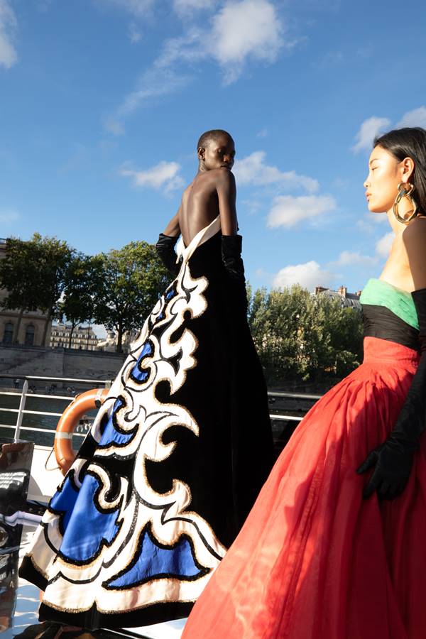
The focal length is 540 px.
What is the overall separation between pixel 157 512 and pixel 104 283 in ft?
158

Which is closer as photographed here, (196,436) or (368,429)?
(368,429)

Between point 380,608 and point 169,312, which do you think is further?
point 169,312

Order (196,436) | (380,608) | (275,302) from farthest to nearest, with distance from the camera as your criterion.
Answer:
(275,302) → (196,436) → (380,608)

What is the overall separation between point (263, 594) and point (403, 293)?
886 millimetres

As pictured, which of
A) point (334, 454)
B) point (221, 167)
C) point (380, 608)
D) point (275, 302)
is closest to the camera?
point (380, 608)

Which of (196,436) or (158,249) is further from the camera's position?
(158,249)

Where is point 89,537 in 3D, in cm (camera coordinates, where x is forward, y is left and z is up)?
(194, 44, -78)

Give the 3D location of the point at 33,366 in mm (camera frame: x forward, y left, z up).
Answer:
(44375, 14748, -3869)

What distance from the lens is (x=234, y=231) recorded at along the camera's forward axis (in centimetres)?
231

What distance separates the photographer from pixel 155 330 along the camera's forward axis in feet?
7.58

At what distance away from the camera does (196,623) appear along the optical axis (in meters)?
1.29

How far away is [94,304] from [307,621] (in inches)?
1916

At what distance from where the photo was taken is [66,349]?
1866 inches

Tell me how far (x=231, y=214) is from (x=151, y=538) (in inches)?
52.1

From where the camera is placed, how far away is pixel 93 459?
6.84 feet

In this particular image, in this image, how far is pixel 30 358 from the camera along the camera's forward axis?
147 ft

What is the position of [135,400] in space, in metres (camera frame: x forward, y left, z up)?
(2.14, 0.31, -0.32)

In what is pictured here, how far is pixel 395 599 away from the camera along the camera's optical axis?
115 centimetres

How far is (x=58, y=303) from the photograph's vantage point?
48.0 m

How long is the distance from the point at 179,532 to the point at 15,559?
5.22 ft

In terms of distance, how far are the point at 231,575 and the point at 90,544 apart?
809 mm

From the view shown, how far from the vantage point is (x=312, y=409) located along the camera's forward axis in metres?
1.53
